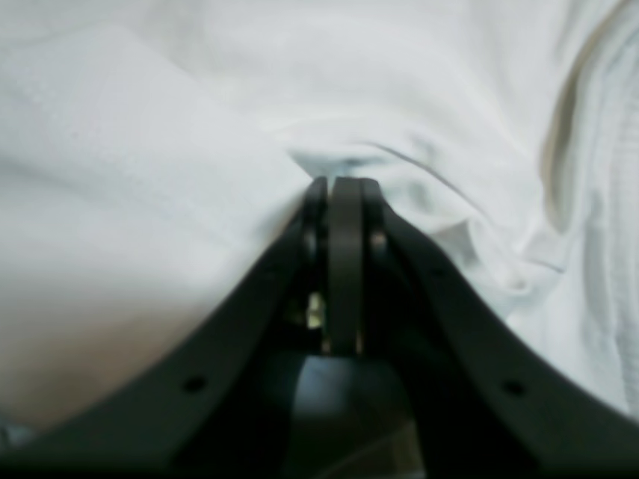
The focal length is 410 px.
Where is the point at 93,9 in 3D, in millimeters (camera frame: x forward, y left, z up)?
(140, 74, 75)

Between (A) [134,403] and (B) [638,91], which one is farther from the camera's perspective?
(B) [638,91]

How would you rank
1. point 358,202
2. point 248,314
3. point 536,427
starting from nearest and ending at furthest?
point 536,427 → point 248,314 → point 358,202

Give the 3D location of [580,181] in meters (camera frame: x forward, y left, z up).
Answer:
(0.125, -0.084, 0.019)

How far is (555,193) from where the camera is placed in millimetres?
128

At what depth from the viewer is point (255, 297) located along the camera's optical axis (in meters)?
0.080

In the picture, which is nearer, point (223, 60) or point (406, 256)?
point (406, 256)

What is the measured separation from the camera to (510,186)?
0.126m

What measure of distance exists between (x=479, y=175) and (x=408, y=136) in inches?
1.01

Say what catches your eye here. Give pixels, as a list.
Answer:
- T-shirt (99,196)

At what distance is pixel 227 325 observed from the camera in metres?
0.072

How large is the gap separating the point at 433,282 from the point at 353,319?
2.4 cm

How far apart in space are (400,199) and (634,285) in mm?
83

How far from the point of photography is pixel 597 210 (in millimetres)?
128

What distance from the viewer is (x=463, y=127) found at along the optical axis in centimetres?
12.8

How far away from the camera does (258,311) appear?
0.075 metres

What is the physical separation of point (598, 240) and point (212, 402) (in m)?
0.128

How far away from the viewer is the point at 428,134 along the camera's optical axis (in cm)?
12.7
